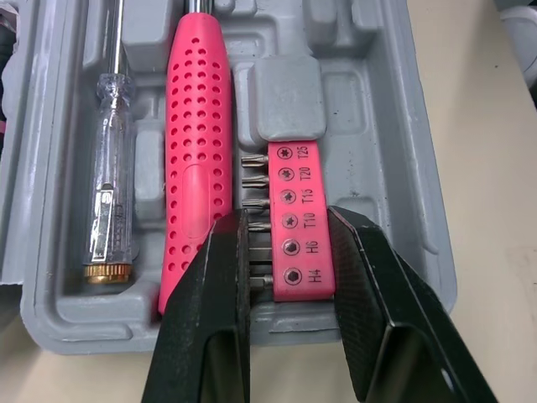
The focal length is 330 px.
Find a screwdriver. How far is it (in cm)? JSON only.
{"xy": [198, 83], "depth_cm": 10.0}
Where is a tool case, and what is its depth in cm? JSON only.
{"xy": [334, 60], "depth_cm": 12.1}
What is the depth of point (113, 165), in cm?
9.9
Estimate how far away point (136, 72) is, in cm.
11.4
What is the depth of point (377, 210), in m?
0.11
